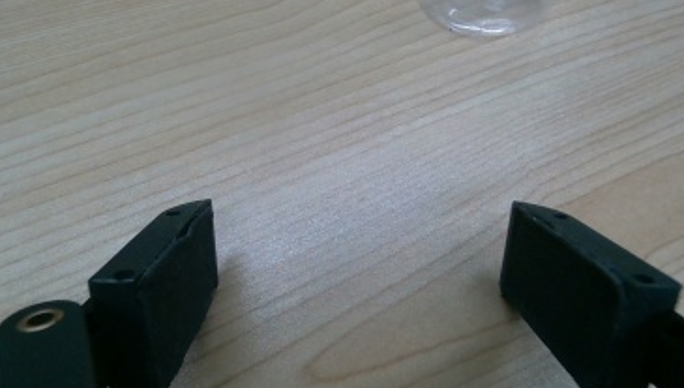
| camera-to-point at 448,342 distance | 98mm |
| camera-to-point at 250,289 distance | 102mm |
| camera-to-point at 130,49 distance | 143mm |
| camera-to-point at 233,132 distance | 126mm |
